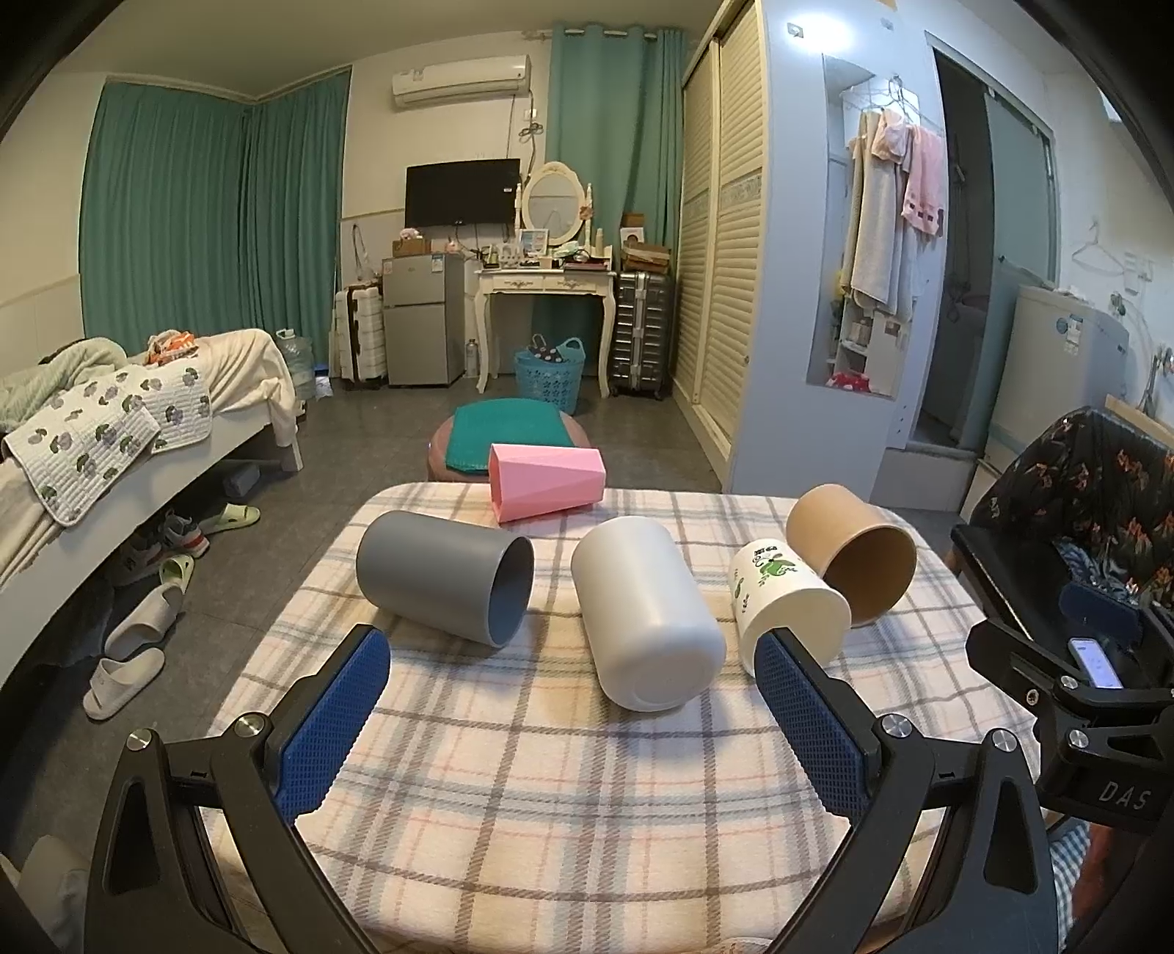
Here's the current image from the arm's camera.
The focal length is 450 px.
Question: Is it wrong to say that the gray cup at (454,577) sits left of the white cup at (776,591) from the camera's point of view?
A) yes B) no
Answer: B)

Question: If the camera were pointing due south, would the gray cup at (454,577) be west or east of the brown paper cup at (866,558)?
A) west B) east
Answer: B)

